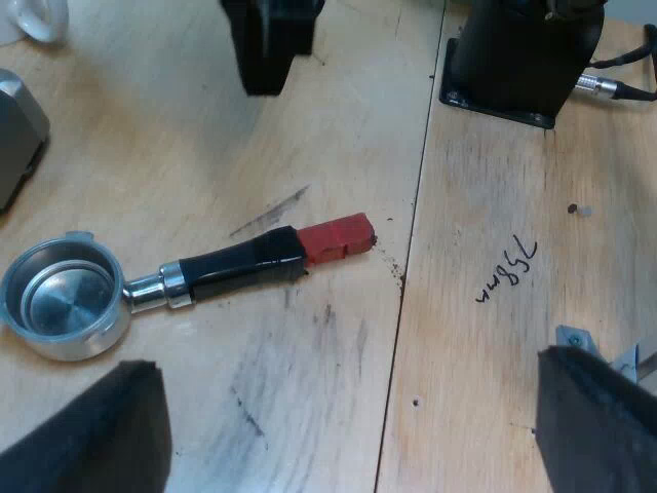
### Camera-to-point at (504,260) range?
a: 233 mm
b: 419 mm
b

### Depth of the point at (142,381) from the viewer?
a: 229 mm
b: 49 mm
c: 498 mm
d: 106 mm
d

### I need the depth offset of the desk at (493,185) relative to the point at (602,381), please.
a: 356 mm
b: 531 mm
a

